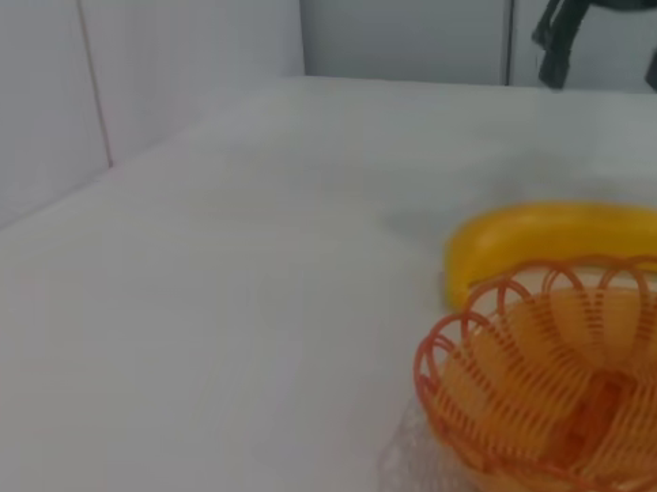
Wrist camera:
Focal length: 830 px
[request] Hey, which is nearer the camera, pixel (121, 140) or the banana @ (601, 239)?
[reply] I'd say the banana @ (601, 239).
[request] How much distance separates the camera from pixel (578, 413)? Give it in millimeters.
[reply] Depth: 353 mm.
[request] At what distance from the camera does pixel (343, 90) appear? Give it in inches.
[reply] 35.0 in.
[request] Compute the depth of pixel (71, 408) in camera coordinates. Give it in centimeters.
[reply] Approximately 39.9 cm.
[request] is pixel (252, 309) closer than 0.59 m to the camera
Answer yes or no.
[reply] yes
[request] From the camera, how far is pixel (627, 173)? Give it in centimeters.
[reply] It's about 62.4 cm away.
